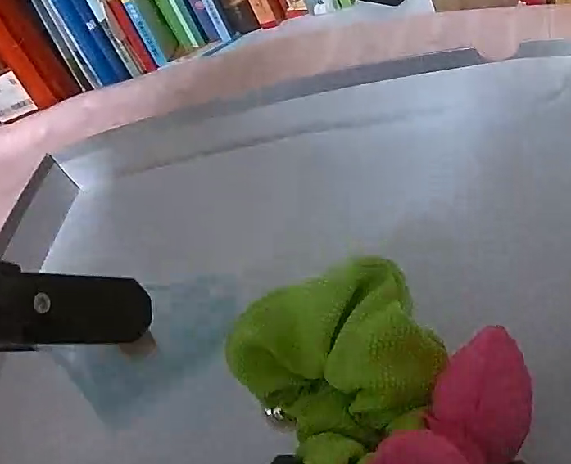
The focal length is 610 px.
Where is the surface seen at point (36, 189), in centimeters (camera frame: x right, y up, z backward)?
(-14.4, 2.8, -33.3)

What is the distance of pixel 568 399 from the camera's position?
162 millimetres

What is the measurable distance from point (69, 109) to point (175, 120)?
177mm

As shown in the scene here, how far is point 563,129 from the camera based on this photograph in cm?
23.2

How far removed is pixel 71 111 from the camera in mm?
445

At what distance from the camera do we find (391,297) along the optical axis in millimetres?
145

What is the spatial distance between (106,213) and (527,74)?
0.23 meters

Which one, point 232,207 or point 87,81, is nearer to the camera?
point 232,207

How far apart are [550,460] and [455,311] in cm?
6.3

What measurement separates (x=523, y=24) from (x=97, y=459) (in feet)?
0.98

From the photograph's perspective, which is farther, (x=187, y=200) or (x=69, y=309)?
(x=187, y=200)

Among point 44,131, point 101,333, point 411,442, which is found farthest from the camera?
point 44,131

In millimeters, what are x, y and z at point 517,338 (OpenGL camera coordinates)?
(74, -33, -184)

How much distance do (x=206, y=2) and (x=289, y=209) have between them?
0.740 ft

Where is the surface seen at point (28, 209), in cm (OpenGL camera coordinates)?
(-14.6, 1.7, -32.6)

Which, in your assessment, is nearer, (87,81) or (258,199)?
(258,199)

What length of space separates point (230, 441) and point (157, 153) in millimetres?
180

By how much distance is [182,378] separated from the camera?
0.23 m

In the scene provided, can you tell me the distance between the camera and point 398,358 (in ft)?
0.44

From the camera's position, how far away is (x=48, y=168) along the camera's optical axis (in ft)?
1.12

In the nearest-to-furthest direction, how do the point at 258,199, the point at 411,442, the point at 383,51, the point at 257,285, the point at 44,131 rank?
the point at 411,442, the point at 257,285, the point at 258,199, the point at 383,51, the point at 44,131

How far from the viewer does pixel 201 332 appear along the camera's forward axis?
23.9 centimetres

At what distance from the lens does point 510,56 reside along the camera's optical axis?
9.74 inches
